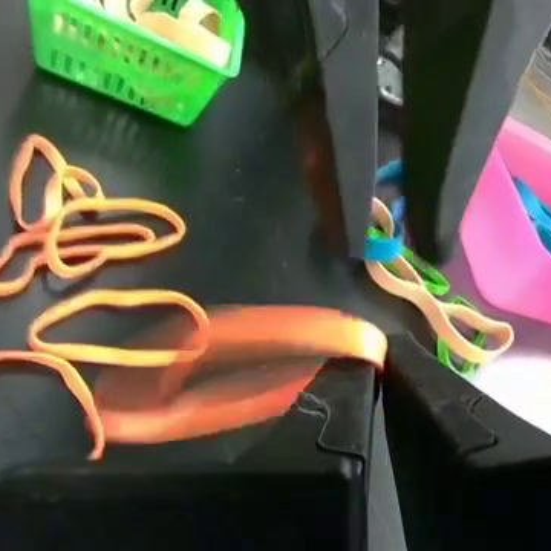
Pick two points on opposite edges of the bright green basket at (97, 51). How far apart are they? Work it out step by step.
Physical size: about 11.2 cm
Edge pixels: (35, 62), (239, 62)
Size in pixels = 239 - 35 = 204 px
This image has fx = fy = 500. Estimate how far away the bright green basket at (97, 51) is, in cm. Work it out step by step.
Distance = focal length * physical size / size in pixels = 500 * 11.2 / 204 = 27.5 cm
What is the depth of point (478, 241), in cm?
39.5
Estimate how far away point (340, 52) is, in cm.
8.8
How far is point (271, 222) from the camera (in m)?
0.311
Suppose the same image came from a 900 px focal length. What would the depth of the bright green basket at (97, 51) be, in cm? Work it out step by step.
Distance = focal length * physical size / size in pixels = 900 * 11.2 / 204 = 49.4 cm
